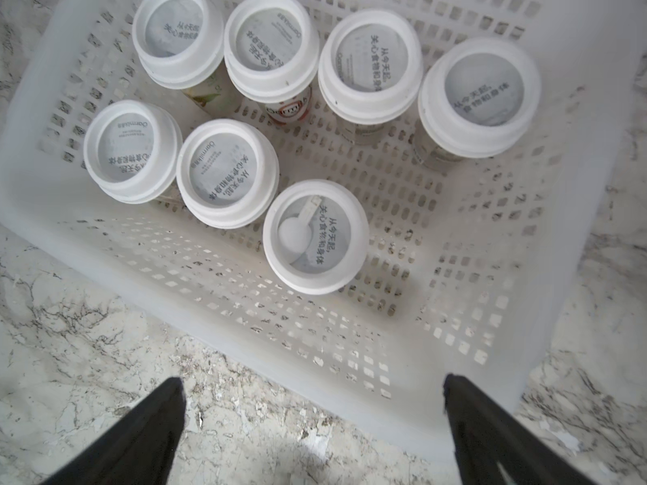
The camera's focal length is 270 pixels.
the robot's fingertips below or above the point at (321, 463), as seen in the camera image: above
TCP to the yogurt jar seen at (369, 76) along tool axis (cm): 14.4
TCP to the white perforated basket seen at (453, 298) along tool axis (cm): 9.4
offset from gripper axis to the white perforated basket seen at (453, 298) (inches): 4.0 right, 1.3 down
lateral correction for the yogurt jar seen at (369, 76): right
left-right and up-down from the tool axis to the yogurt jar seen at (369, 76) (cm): 3.9 right, 9.8 up
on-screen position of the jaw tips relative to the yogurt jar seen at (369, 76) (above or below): below
